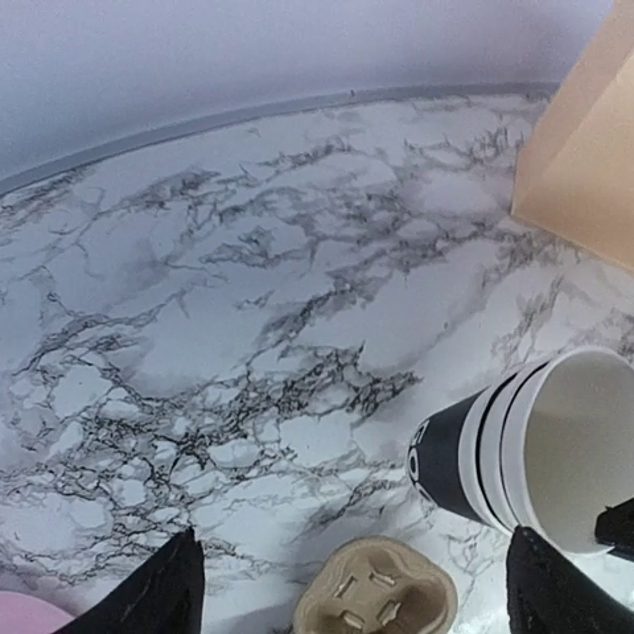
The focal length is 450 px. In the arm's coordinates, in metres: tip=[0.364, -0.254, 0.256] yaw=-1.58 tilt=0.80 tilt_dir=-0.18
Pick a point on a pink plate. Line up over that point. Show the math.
Pink plate: at (20, 610)
Going straight down, the gripper lands at: (301, 508)
Error right in the image ≈ -0.232 m
Error up in the image ≈ -0.107 m
Image right, in the arm's axes = (cos(yaw), sin(yaw)) = (cos(-1.58), sin(-1.58)) = (-0.009, -1.000)
Image up, in the arm's axes = (-sin(yaw), cos(yaw)) = (1.000, -0.009)
Move = error right · image right + error up · image up = -0.232 · (-0.009, -1.000) + (-0.107) · (1.000, -0.009) = (-0.105, 0.233) m
New position = tip + move = (0.364, -0.254) + (-0.105, 0.233) = (0.259, -0.021) m
Length of the move = √((-0.105)² + 0.233²) = 0.256 m
Lined up to begin with (within 0.02 m)? 0.256 ≥ 0.02, so no
